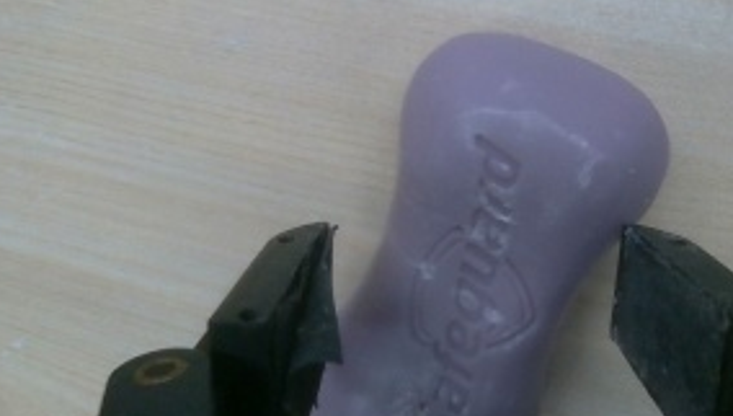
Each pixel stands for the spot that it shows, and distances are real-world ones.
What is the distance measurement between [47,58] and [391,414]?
0.411ft

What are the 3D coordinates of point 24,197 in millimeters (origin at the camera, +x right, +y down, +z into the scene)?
(-91, -3, 159)

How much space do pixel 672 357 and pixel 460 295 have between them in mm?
37

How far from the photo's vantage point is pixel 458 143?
100 mm

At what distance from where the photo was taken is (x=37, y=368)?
16.4 cm

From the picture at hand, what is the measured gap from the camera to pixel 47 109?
0.508ft

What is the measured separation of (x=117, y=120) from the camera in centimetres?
15.0

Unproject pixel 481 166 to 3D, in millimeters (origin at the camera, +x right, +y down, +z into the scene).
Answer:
(21, -7, 99)

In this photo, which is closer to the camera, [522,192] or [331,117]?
[522,192]

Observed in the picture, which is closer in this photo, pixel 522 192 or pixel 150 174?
pixel 522 192

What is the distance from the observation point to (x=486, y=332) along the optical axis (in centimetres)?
9.9

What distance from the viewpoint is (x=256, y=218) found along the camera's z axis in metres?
0.144

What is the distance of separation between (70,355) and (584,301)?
138 mm

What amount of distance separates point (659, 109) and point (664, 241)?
48 millimetres

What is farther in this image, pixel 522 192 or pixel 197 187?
pixel 197 187

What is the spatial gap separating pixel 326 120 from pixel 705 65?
8.6 centimetres

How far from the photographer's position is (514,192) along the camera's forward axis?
0.097 meters

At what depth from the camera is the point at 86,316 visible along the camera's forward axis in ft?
0.521

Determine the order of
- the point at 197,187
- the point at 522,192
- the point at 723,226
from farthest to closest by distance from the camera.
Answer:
the point at 197,187 → the point at 723,226 → the point at 522,192

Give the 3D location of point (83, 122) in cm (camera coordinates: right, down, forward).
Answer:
(-7.2, -2.2, 15.3)

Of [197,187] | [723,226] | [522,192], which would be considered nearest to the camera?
[522,192]

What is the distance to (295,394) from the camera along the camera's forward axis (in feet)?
0.252
